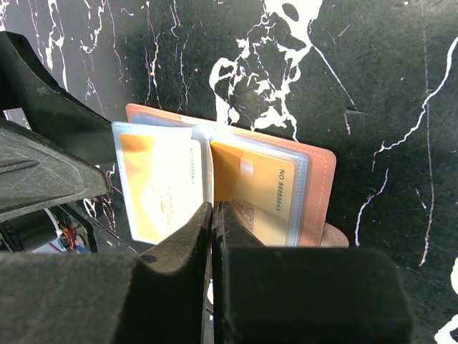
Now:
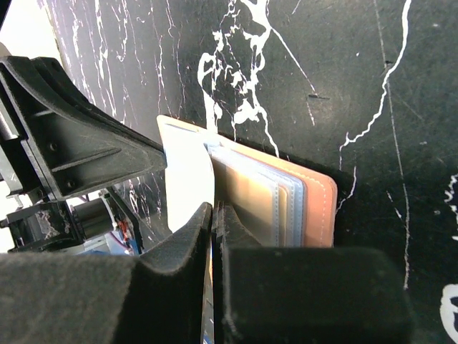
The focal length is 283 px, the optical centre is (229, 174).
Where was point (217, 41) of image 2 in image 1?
[241, 48]
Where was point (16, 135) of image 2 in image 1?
out of view
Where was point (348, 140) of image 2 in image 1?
[383, 148]
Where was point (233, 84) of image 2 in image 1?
[258, 92]
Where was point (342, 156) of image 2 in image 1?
[375, 160]
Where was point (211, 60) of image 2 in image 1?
[231, 66]
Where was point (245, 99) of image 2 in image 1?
[271, 107]
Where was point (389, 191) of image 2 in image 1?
[418, 188]
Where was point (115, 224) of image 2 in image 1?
[60, 232]
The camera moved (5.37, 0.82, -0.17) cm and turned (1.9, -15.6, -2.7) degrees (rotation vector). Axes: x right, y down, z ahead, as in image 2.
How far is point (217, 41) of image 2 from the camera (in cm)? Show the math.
In image 1: (241, 48)
Lens distortion: small
Without the rotation = (241, 48) rotated by (-1.9, 15.6, 2.7) degrees = (326, 55)
Shift in x = 326 - 217 = 109 px
Pixels from centre = 326 - 229 = 97 px
Depth = (focal length * move right - pixels from centre * move ahead) / shift = (283 * 5.37 - 97 * (-0.17)) / 109 = (1519.71 - (-16.49)) / 109 = 1536.2 / 109 = 14.1 cm
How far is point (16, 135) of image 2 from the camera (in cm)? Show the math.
In image 1: out of view, so can't triangulate
Depth by eye: about 18.3 cm
